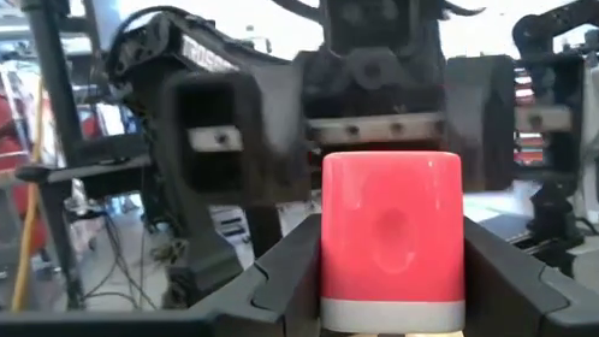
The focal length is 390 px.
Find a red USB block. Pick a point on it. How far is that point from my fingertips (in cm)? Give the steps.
Where the fingertips would meet: pixel (389, 237), depth ≈ 11.0 cm
Red USB block: pixel (391, 242), depth ≈ 8.5 cm
Ahead = object depth − fingertip depth = 8.5 − 11.0 = -2.5 cm
Right of the fingertips ≈ -0.2 cm
Down from the fingertips ≈ -0.3 cm
Straight-line distance = √(ahead² + right² + down²) = √((-2.5)² + (-0.2)² + (-0.3)²) = 2.5 cm
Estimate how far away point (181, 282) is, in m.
0.449
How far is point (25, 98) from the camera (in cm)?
288.4
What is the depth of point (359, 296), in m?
0.084
